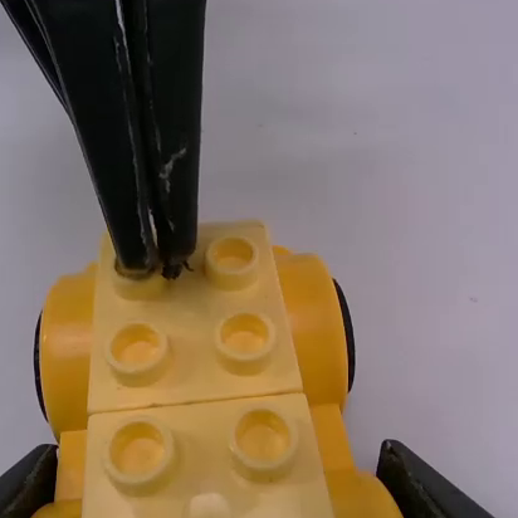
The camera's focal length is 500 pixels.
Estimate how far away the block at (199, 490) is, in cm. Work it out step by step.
Actual span ~ 3.3 cm
Edges: (84, 490), (327, 490)
Span in pixels = 327 - 84 = 243 px
Distance from the camera = focal length * actual span / span in pixels = 500 * 3.3 / 243 = 6.8 cm
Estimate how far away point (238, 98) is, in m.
0.192
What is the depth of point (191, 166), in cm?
7.0
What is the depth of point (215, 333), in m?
0.077
